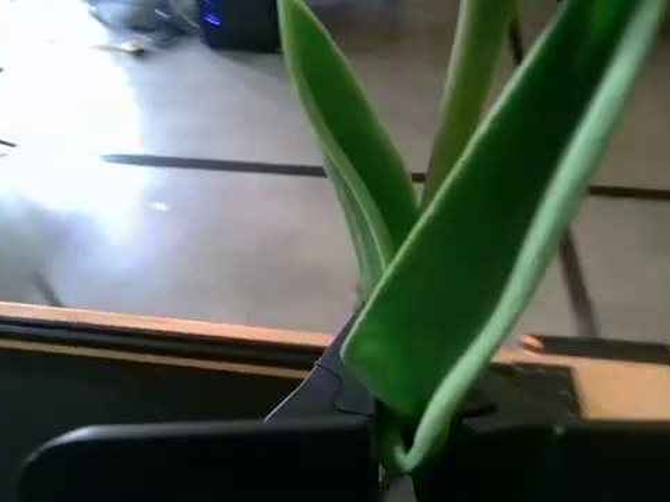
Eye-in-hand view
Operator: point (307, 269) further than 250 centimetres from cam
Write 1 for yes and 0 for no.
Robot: 0
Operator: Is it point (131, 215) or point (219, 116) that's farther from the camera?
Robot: point (219, 116)
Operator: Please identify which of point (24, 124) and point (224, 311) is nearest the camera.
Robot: point (224, 311)
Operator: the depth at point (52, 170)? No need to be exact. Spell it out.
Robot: two hundred nine centimetres
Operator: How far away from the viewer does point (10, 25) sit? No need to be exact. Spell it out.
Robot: three hundred eleven centimetres
